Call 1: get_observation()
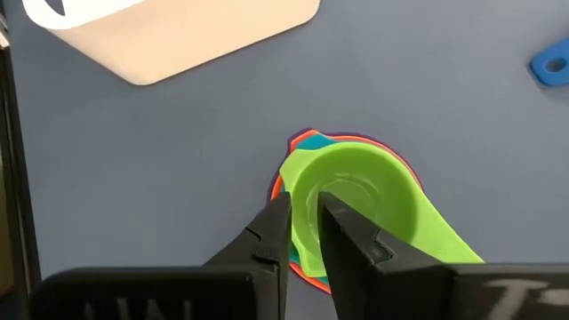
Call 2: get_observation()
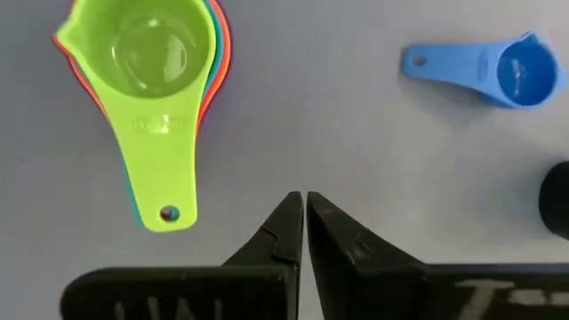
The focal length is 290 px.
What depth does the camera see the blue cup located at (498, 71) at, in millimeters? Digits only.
256
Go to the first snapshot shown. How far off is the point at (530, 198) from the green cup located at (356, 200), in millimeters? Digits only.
139
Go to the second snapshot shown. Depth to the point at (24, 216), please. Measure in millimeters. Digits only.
188
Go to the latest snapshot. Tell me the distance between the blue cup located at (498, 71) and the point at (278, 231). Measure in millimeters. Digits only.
282
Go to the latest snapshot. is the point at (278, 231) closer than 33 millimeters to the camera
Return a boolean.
false
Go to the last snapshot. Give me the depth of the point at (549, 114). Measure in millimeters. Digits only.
283
